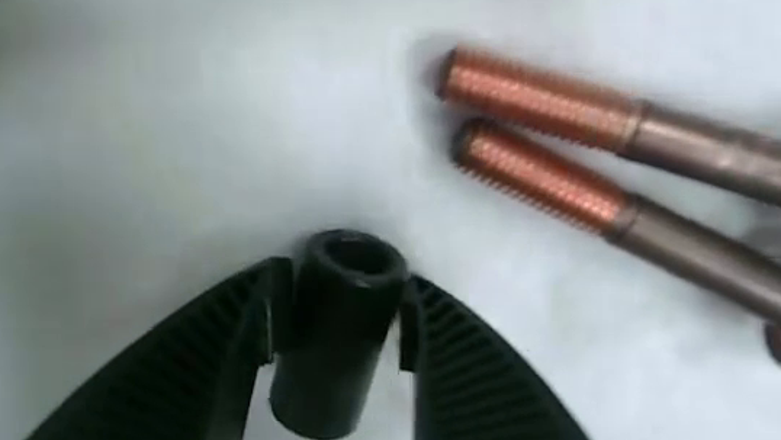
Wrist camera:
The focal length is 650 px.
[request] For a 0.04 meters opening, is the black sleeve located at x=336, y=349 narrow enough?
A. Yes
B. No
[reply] A
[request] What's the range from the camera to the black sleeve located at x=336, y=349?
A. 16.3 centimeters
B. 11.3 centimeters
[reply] B
